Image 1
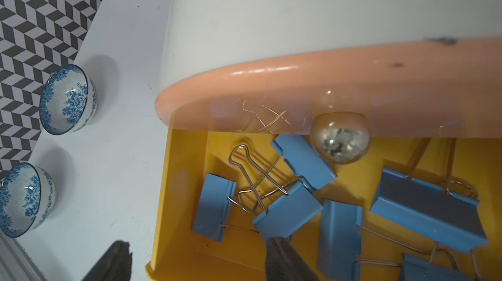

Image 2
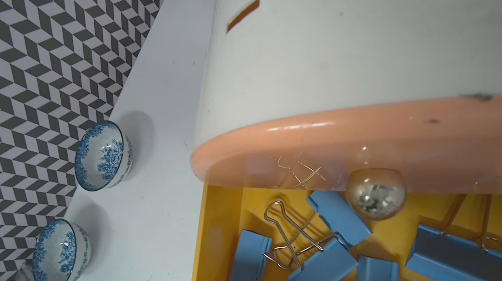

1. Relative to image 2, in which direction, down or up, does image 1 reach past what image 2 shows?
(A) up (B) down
(B)
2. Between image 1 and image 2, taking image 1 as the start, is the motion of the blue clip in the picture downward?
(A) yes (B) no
(A)
